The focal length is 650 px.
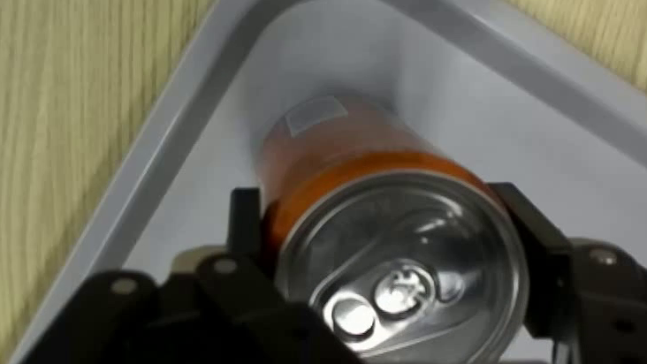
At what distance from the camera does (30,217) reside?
247 millimetres

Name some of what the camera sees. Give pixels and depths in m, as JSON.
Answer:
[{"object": "tray", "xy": [522, 106], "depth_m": 0.256}]

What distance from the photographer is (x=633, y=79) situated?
0.859 ft

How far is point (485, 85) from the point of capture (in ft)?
0.826

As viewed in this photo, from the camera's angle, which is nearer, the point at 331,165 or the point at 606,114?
the point at 331,165

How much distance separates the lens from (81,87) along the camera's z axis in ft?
0.768

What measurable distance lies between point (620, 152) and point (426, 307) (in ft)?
0.513

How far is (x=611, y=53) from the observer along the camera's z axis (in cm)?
25.8

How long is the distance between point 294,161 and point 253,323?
0.075 metres

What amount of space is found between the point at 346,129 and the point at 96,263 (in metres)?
0.129

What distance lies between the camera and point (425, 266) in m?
0.146

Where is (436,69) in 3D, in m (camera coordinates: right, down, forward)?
(0.042, -0.042, 0.247)

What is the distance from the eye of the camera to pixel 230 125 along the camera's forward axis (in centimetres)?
24.5

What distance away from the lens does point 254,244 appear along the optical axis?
0.135 metres

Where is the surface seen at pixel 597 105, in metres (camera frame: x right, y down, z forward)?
(0.100, -0.028, 0.251)

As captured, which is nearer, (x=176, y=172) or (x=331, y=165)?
(x=331, y=165)

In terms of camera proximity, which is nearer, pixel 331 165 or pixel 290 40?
pixel 331 165

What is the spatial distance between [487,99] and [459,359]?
5.16 inches
